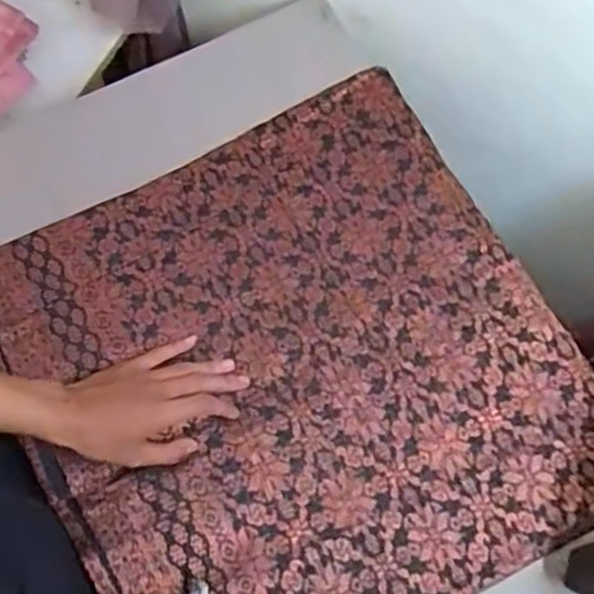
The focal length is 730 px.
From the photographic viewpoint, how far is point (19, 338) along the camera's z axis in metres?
0.637

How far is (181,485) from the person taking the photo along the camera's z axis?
629mm

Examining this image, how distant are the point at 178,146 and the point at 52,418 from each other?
0.384m

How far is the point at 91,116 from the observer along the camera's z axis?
783mm

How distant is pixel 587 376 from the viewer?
720mm

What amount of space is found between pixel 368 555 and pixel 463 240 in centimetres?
30.5

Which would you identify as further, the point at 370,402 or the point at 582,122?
the point at 582,122

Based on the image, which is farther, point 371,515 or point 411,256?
point 411,256

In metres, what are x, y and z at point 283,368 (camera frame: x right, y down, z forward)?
(-0.014, 0.064, 0.676)

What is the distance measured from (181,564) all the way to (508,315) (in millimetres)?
373

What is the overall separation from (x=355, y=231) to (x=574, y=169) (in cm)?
31.9

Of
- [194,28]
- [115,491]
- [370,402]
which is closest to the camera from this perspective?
[115,491]

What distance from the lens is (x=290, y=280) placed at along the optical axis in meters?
0.705

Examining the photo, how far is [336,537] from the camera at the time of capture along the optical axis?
2.097 ft

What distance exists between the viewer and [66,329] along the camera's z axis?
2.137ft

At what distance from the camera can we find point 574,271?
1030mm

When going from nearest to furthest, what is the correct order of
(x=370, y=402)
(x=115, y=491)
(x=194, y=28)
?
1. (x=115, y=491)
2. (x=370, y=402)
3. (x=194, y=28)

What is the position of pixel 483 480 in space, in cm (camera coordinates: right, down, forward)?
(15.9, 15.9, 67.6)

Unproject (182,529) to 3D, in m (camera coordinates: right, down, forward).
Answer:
(-0.098, 0.196, 0.618)

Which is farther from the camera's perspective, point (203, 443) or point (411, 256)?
point (411, 256)

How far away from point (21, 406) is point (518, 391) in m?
0.439

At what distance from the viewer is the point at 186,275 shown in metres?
0.688

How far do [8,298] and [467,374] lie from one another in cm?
42.7
